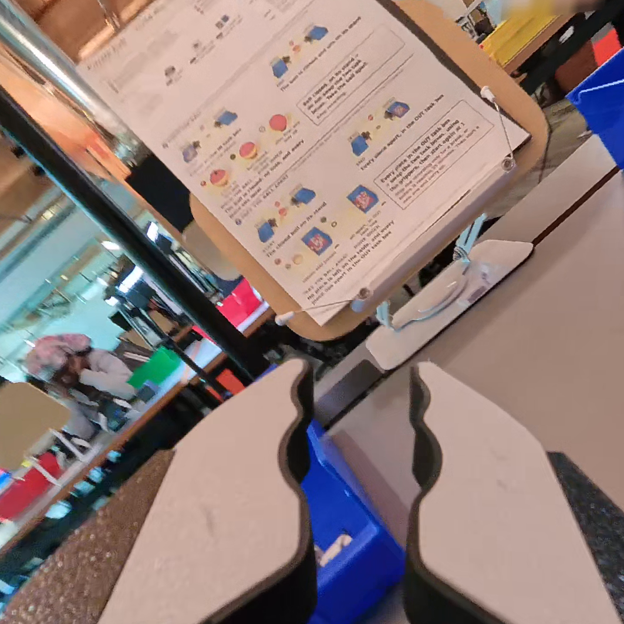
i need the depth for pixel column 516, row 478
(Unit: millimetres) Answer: Somewhere near 77 mm.
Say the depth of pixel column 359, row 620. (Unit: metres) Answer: Maybe 0.265 m.
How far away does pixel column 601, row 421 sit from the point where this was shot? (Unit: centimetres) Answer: Depth: 26.2 cm.
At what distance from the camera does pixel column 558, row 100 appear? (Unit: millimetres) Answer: It's about 4686 mm away.
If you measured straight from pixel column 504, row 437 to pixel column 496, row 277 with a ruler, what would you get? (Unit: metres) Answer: About 0.488 m, straight-line.
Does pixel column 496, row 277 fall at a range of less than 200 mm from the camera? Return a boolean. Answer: false
